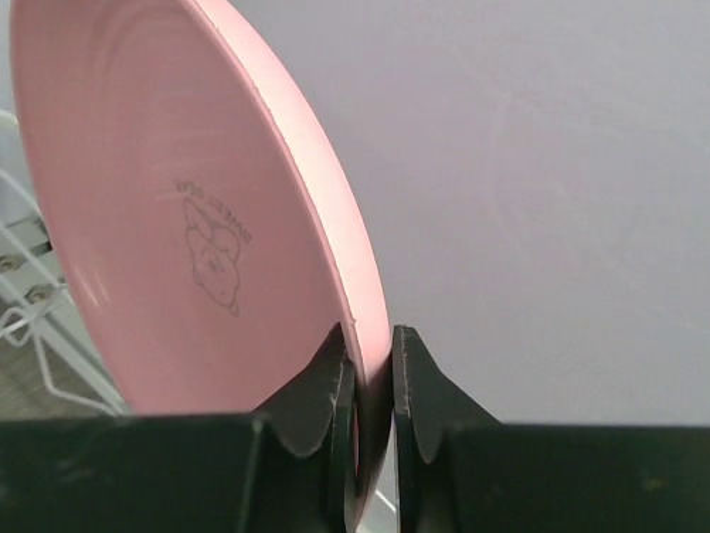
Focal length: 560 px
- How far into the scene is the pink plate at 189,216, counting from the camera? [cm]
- Estimated at 19.6 cm.
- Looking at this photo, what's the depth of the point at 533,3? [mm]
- Approximately 253 mm.
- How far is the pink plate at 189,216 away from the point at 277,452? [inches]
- 6.5 in or so.
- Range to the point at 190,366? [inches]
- Around 9.0 in.
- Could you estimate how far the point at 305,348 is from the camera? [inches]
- Roughly 6.7 in.
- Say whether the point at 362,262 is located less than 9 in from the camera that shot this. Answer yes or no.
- yes
